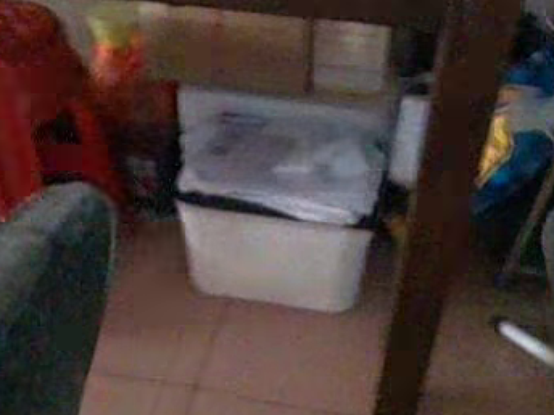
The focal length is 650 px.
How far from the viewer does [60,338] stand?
0.077 m

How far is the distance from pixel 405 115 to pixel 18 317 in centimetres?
105.9

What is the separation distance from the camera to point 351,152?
1068 mm

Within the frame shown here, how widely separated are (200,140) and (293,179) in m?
0.188

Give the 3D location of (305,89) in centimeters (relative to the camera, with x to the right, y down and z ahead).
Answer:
(5.2, -21.6, 118.7)

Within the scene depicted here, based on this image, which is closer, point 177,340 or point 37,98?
point 37,98

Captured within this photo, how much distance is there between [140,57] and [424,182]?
27.48 inches

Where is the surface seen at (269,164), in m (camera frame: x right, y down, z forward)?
(-0.011, -0.069, 1.052)

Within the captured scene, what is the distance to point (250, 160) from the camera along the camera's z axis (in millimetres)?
1060

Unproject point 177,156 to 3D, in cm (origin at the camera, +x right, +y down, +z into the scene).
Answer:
(-19.9, -10.4, 132.9)

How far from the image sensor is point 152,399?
3.338ft

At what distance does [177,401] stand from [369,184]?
446 mm

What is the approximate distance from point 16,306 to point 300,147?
1026mm

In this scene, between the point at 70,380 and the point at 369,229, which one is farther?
the point at 369,229

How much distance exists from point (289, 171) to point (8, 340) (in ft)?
3.200

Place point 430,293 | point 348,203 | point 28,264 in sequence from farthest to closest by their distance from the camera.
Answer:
point 348,203 → point 430,293 → point 28,264

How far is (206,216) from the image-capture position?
104.9cm

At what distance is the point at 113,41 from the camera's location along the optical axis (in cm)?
124.3

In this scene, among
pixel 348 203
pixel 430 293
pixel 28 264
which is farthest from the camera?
pixel 348 203

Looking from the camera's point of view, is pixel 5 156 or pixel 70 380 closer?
pixel 70 380

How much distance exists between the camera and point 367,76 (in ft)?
3.851

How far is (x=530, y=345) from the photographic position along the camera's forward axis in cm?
106.0

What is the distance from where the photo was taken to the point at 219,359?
1.079 metres
